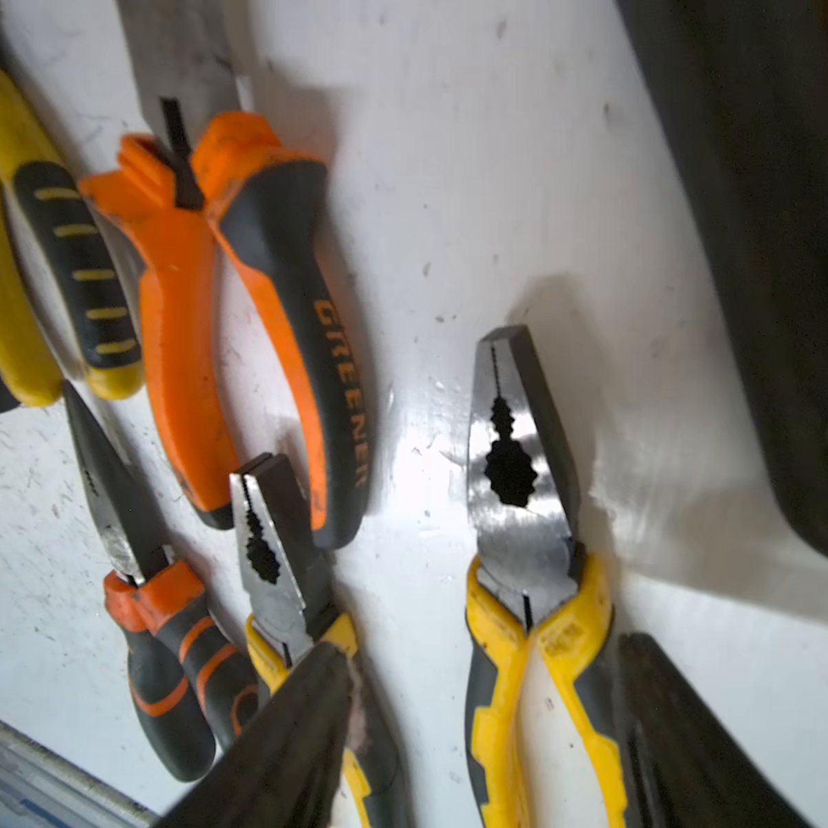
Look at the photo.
1. Still short of the pliers at (539, 588) after the jaws advance 25 mm straight ahead? True or false?
false
2. To aim at the pliers at (539, 588), where should the TCP go, across and up or down? (in millimetres)
14 to the right, 9 up
